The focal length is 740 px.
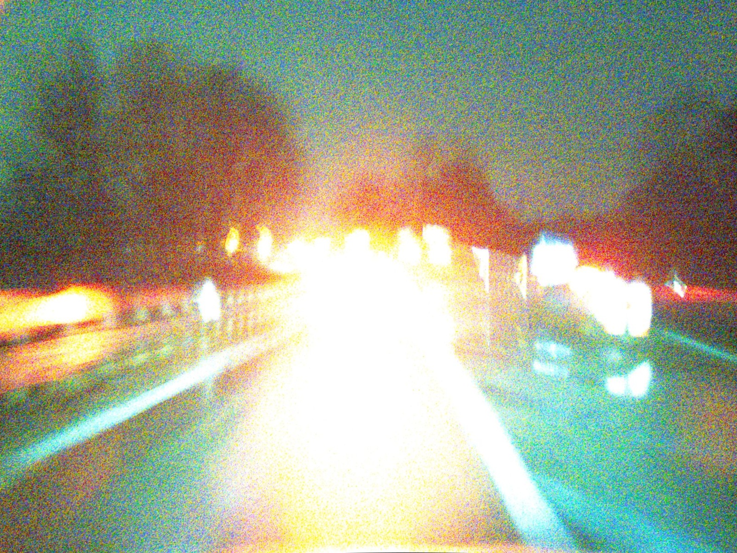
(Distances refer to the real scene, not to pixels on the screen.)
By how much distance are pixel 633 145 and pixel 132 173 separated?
19.3 metres

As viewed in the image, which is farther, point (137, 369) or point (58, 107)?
point (58, 107)

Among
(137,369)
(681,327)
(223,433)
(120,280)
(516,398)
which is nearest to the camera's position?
(223,433)

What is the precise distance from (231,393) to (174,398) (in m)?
0.73

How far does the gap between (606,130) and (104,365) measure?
12.8 m

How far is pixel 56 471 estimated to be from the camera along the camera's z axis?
6007 millimetres

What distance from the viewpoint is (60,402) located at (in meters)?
9.11

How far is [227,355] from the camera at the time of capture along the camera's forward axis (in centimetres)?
1429

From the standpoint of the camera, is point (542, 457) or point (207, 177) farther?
point (207, 177)

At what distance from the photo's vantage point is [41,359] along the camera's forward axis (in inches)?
336

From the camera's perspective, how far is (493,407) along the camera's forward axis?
8385 mm

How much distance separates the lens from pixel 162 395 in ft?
31.9

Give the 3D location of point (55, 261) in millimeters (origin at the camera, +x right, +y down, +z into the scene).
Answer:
(-15585, -702, 37924)

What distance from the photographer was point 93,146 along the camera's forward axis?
31.5 m

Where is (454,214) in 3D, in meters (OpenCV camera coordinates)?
(8.04, -5.48, 68.93)

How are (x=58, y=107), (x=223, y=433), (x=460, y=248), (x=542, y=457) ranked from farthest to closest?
1. (x=460, y=248)
2. (x=58, y=107)
3. (x=223, y=433)
4. (x=542, y=457)

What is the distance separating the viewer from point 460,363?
12219mm

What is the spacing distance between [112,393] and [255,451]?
3718mm

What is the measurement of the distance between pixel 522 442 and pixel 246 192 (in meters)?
26.7

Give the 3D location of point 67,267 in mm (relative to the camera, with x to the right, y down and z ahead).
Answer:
(-15068, -432, 38108)

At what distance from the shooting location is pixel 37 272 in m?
36.7

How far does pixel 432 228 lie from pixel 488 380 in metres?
52.0

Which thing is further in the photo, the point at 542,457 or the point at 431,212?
the point at 431,212
